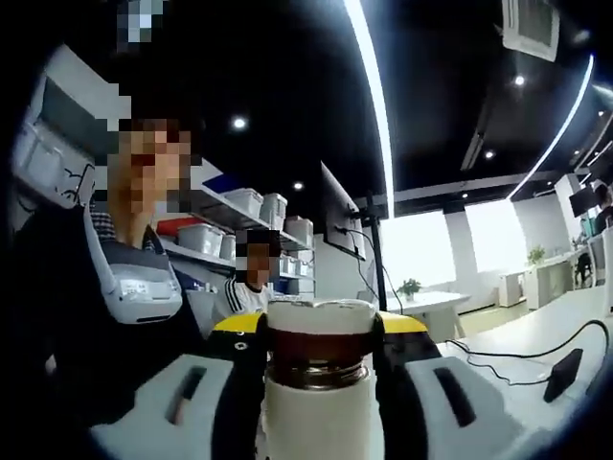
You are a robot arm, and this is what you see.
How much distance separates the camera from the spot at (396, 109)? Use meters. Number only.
2.15
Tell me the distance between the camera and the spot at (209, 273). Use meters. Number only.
1.93
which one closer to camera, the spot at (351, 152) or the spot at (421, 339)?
spot at (421, 339)
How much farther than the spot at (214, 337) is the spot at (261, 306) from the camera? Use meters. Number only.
0.94
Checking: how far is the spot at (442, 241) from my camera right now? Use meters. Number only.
3.91
